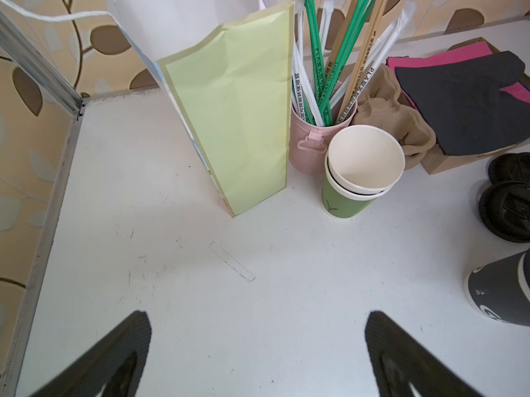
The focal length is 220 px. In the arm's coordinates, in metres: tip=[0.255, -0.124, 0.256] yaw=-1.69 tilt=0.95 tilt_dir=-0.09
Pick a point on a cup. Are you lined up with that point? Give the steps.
Cup: at (521, 290)
Where the gripper would land if lowered straight down: (265, 324)
Error right in the picture ≈ 0.272 m
Error up in the picture ≈ 0.028 m
Picture right, in the arm's axes = (cos(yaw), sin(yaw)) = (cos(-1.69), sin(-1.69)) = (-0.119, -0.993)
Picture up, in the arm's axes = (-sin(yaw), cos(yaw)) = (0.993, -0.119)
Move = error right × picture right + error up × picture up = 0.272 × (-0.119, -0.993) + 0.028 × (0.993, -0.119) = (-0.005, -0.273) m
Target = tip + move = (0.255, -0.124) + (-0.005, -0.273) = (0.250, -0.397) m
Length of the move = √((-0.005)² + (-0.273)²) = 0.273 m
Lined up (within 0.02 m)? 0.273 ≥ 0.02, so no
